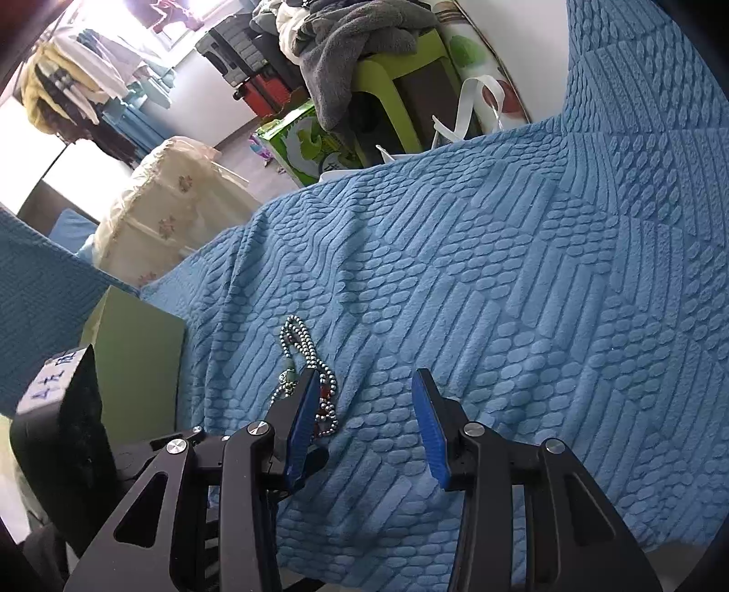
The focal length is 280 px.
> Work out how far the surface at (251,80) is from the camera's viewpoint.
104.2 cm
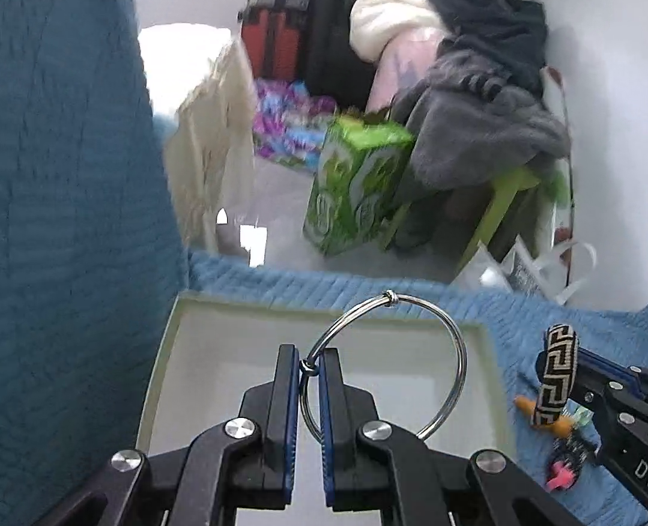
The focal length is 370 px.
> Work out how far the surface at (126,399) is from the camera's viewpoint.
26.2 cm
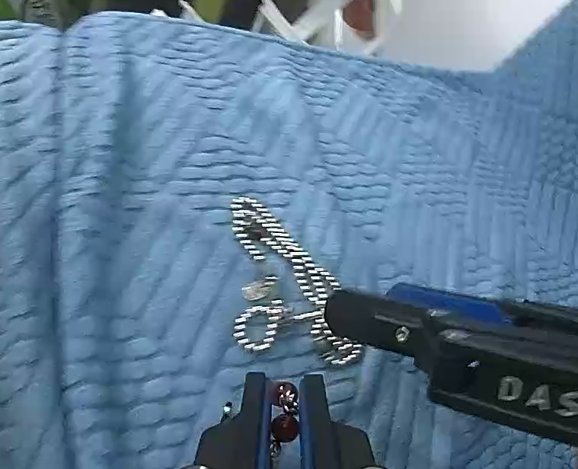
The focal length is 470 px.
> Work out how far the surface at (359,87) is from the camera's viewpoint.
34.1 cm
